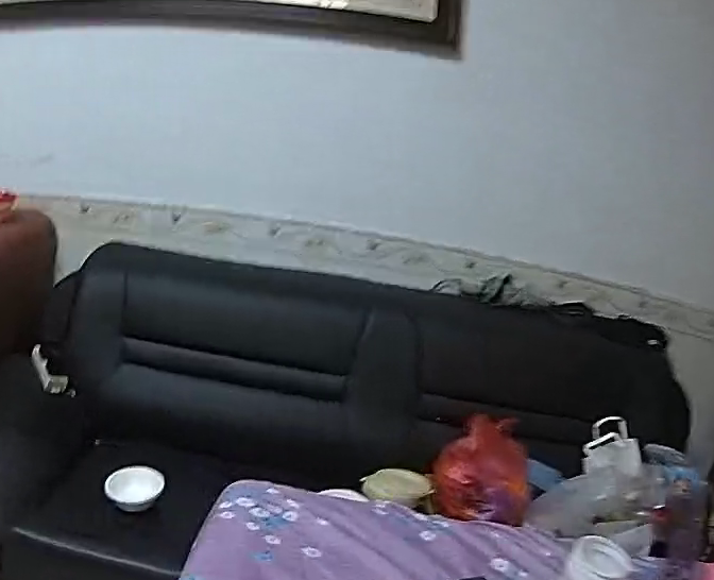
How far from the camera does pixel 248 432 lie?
165.4 centimetres

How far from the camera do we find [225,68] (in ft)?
5.995

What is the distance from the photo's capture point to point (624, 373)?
1.797 meters

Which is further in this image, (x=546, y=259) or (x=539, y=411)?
(x=546, y=259)

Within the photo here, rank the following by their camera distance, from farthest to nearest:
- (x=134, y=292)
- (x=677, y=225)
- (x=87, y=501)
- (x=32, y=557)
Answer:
(x=677, y=225) → (x=134, y=292) → (x=87, y=501) → (x=32, y=557)

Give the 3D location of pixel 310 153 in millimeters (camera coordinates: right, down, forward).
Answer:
(-122, -399, 1894)

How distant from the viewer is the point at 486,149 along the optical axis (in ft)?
6.219

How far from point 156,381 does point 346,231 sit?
71.0 cm

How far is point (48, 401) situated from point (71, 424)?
0.087 m

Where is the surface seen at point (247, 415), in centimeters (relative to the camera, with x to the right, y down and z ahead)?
(-28.3, 32.7, 166.2)

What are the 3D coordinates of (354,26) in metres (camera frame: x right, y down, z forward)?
(0.031, -0.762, 1.800)

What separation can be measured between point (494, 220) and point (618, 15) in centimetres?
79.0

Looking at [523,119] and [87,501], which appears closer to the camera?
[87,501]

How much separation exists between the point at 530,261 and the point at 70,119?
1.468m

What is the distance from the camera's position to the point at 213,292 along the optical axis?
68.75 inches

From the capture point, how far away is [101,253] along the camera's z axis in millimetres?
1790

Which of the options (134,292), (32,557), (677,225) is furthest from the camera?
(677,225)

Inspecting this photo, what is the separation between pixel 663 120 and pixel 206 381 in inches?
63.66

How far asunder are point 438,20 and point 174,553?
5.161ft

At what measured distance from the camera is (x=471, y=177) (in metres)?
1.916

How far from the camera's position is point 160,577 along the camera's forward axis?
1186 millimetres

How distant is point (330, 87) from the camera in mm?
1848

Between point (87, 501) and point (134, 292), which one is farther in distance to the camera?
point (134, 292)
